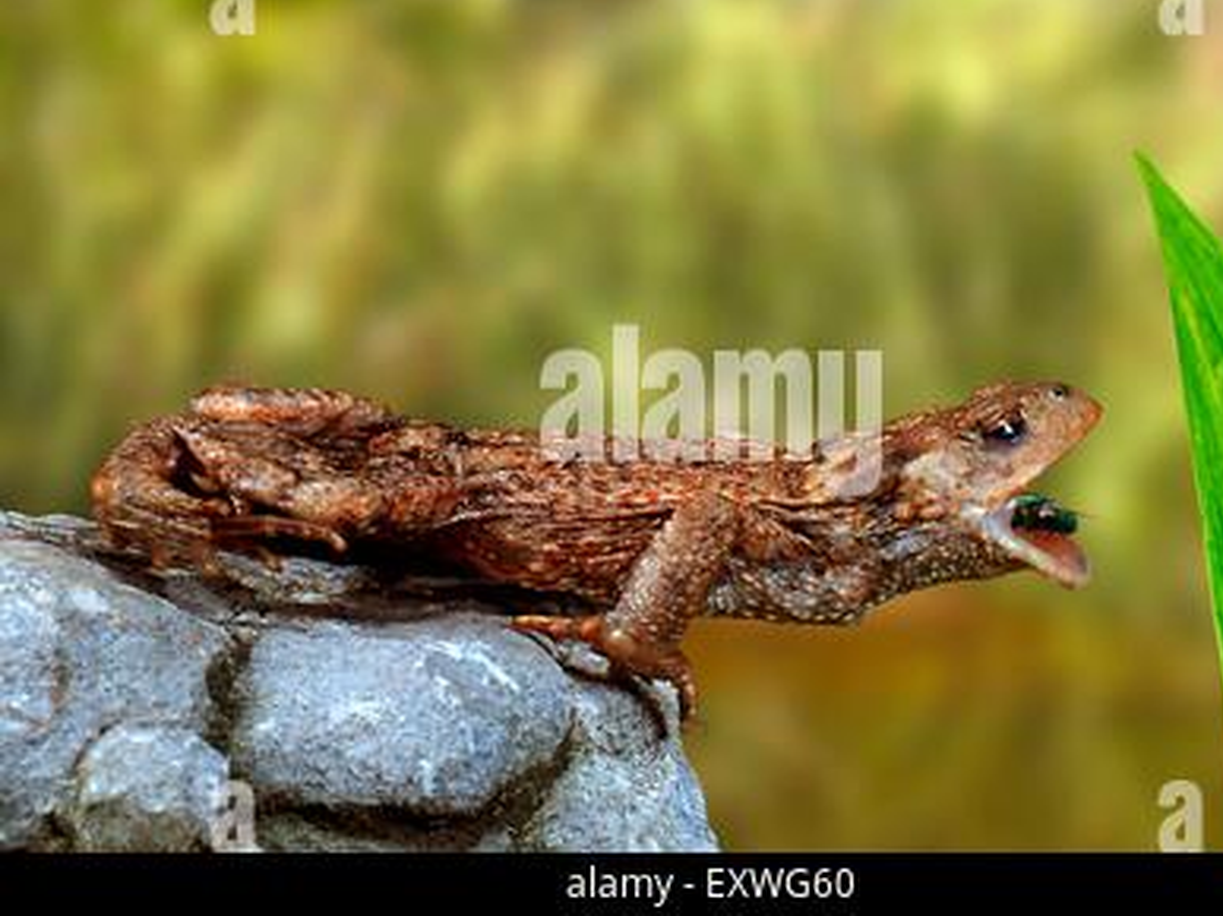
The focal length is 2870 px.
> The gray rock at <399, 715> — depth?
11.2 inches.
